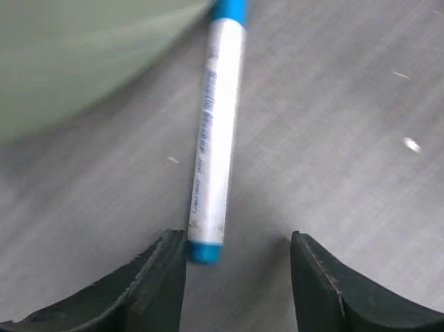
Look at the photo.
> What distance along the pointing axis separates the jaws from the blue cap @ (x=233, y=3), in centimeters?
It's 7.5 cm.
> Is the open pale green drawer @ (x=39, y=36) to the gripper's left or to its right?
Left, judging by the image.
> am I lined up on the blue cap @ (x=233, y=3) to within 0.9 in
Nope.
